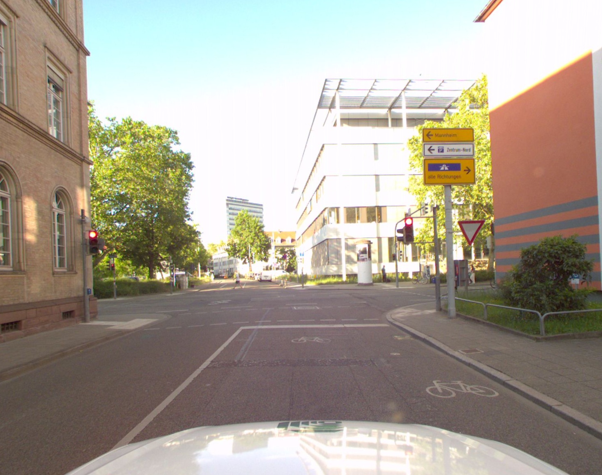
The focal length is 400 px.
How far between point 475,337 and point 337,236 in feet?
129

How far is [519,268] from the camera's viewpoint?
9.41 meters

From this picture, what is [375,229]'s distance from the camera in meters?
47.7

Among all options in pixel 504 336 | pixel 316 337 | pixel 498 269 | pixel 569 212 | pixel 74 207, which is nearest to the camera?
pixel 504 336

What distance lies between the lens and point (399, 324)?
36.0ft

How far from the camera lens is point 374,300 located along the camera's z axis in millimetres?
18854

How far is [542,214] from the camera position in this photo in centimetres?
1421

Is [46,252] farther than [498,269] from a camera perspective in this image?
No

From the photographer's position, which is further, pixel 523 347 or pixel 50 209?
pixel 50 209

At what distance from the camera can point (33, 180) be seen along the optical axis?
11.8 metres

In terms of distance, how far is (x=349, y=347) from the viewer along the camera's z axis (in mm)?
7869

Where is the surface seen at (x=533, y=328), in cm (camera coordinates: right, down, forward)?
(477, 186, 790)

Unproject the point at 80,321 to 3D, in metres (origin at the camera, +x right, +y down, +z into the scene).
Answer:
(-7.69, 2.91, 13.70)

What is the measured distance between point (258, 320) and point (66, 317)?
6.54m

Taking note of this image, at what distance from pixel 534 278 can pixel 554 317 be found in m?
0.98

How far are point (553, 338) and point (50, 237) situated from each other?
13.7 metres

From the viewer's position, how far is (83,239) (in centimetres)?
1409

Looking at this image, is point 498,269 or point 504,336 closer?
point 504,336

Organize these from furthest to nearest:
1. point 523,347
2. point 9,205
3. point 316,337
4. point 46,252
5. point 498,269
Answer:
point 498,269
point 46,252
point 9,205
point 316,337
point 523,347

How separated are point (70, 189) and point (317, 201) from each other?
4359 centimetres

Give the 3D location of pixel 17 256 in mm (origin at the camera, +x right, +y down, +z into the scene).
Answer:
(-7686, 527, 10826)

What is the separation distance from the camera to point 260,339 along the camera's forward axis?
29.7 feet

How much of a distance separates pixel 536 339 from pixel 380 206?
4152cm
